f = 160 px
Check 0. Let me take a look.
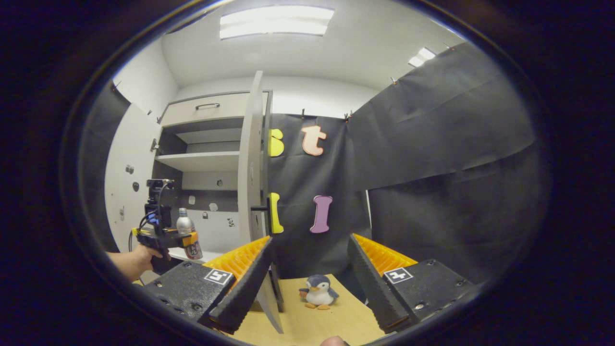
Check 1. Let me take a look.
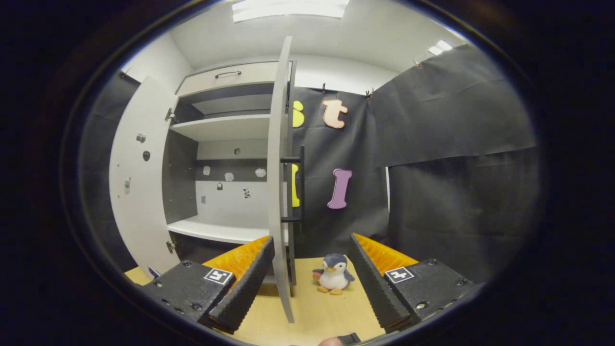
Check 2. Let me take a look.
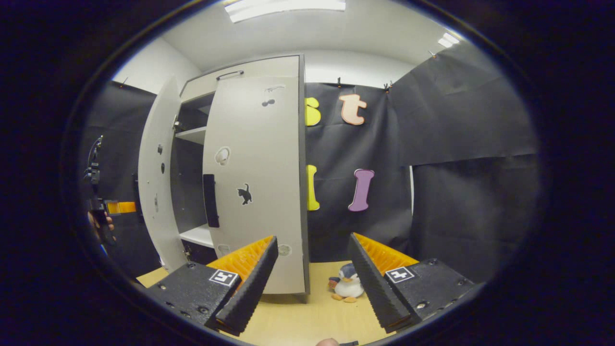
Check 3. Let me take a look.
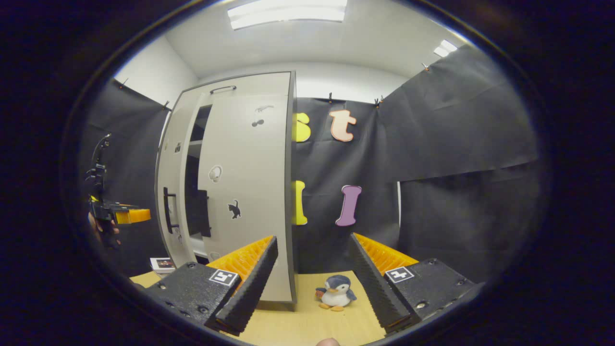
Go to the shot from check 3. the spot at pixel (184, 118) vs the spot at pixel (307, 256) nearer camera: The spot at pixel (184, 118)
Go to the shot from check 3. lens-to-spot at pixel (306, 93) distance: 43.1 inches
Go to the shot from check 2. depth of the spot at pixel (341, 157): 36.5 inches
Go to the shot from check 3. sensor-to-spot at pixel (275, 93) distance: 17.3 inches
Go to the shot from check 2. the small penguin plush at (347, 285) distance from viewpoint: 17.8 inches
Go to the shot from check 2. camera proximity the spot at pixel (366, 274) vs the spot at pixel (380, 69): The spot at pixel (366, 274)
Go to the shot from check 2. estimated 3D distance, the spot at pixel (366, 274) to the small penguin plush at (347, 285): 22.2 inches
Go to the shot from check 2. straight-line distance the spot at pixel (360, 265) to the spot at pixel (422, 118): 35.4 inches
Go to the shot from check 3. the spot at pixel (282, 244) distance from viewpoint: 15.6 inches
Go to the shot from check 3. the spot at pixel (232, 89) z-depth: 17.2 inches
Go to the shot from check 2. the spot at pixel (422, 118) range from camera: 24.3 inches
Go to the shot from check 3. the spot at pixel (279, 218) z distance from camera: 15.8 inches
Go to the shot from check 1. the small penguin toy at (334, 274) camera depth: 19.9 inches
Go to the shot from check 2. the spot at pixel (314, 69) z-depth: 40.5 inches
